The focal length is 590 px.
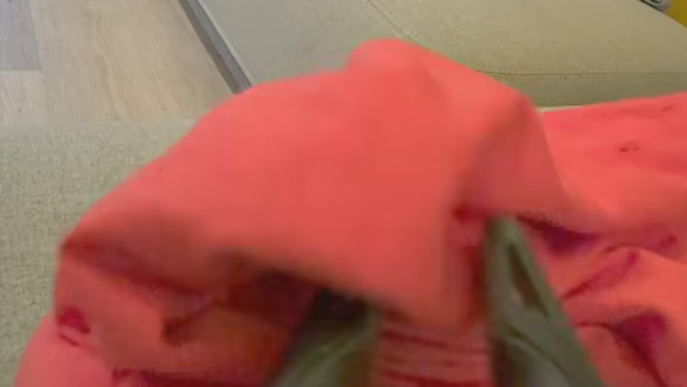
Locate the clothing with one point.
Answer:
[382,177]

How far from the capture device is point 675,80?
646 mm

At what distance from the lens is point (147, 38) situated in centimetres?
118.6

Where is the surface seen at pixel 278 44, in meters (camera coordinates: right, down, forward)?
(-0.082, -0.194, 0.784)

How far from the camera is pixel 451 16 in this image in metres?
0.59

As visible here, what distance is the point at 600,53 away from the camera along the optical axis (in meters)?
0.61

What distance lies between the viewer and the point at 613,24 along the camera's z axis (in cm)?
67.6

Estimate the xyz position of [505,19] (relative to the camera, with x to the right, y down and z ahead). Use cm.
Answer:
(17.1, -18.3, 60.2)

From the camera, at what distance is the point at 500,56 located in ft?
1.83

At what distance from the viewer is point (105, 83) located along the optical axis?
1031mm

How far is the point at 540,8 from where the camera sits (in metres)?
0.65
